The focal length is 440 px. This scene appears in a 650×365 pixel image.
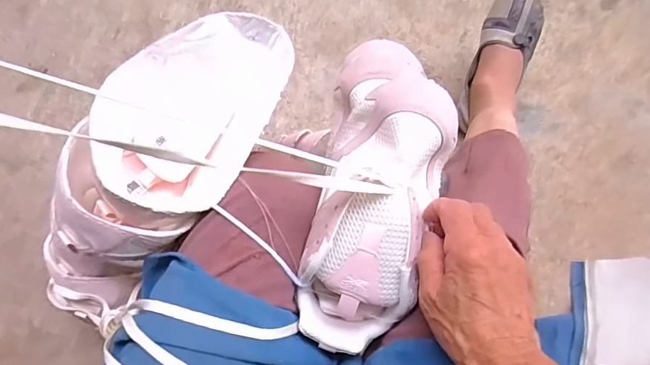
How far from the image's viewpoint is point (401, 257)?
0.338 metres

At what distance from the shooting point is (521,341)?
10.87 inches

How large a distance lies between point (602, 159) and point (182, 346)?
0.740 m

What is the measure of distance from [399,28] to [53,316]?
0.792m

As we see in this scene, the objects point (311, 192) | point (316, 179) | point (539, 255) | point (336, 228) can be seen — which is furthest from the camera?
point (539, 255)

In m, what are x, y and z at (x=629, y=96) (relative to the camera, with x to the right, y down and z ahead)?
(0.534, -0.150, 0.775)

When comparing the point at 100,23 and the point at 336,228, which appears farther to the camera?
the point at 100,23

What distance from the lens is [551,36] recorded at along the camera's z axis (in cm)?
82.6

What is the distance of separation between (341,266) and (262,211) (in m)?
0.078

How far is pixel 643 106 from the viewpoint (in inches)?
30.49

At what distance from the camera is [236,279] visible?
343 mm

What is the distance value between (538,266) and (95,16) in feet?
3.040

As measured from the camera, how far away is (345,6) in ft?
2.785

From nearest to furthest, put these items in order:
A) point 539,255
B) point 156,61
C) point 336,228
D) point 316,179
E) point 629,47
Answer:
point 316,179 < point 336,228 < point 156,61 < point 539,255 < point 629,47

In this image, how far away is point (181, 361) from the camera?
1.066ft

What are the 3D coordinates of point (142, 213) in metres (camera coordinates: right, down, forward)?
(-0.148, 0.025, 0.357)

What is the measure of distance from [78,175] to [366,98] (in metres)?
0.275

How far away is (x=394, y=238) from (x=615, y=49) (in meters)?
0.732

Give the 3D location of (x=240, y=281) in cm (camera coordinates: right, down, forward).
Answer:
(-6.6, 7.7, 34.4)

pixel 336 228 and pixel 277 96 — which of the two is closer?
pixel 336 228

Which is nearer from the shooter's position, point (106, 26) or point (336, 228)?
point (336, 228)

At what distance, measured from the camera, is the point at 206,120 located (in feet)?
1.481

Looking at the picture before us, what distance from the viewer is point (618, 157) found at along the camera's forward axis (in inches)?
29.80
